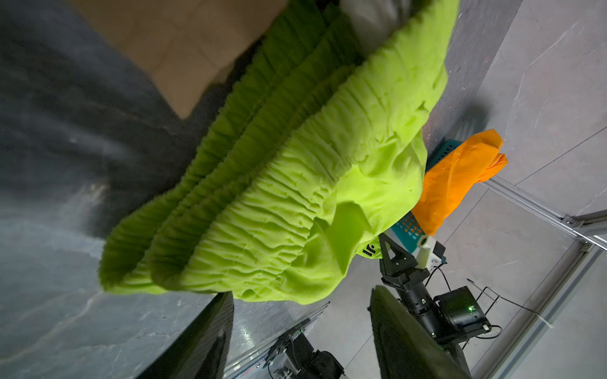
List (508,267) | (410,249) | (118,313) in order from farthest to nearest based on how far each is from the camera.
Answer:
(508,267) → (410,249) → (118,313)

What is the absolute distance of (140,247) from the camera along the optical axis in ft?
0.290

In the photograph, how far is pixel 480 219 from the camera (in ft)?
2.536

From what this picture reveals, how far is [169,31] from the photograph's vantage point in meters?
0.064

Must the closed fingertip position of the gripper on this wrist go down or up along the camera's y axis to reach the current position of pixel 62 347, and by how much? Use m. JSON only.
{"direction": "down", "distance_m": 0.025}

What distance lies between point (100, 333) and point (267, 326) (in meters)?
0.298

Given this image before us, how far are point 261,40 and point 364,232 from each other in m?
0.131

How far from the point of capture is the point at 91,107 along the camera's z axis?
64mm

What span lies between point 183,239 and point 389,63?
9.5 centimetres

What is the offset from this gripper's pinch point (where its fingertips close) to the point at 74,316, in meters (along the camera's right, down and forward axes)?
(-0.106, 0.008, 0.005)

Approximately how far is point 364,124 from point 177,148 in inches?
2.97

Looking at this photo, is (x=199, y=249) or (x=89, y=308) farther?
(x=89, y=308)

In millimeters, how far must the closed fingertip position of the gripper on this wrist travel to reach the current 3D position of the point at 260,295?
26

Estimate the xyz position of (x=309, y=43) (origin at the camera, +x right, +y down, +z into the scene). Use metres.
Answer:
(0.002, -0.048, 0.079)

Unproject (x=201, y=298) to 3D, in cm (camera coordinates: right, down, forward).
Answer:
(-8.0, 8.6, 16.7)

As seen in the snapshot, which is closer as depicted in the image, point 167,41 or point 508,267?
point 167,41

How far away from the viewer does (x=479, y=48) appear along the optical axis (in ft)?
1.041

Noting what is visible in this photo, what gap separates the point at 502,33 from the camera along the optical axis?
363 millimetres

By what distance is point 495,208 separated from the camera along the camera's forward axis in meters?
0.764

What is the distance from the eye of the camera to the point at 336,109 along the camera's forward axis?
2.87 inches

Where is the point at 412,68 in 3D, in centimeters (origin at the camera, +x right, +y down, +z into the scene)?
(3.8, -3.7, 7.4)

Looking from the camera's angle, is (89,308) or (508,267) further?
(508,267)

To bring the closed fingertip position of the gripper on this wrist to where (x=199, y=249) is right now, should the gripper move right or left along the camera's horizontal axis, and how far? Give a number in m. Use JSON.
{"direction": "left", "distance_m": 0.036}

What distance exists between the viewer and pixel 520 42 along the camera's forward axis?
1.329ft

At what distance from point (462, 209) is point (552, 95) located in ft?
1.505

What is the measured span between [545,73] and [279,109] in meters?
0.617

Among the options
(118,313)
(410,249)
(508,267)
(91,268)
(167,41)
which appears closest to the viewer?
(167,41)
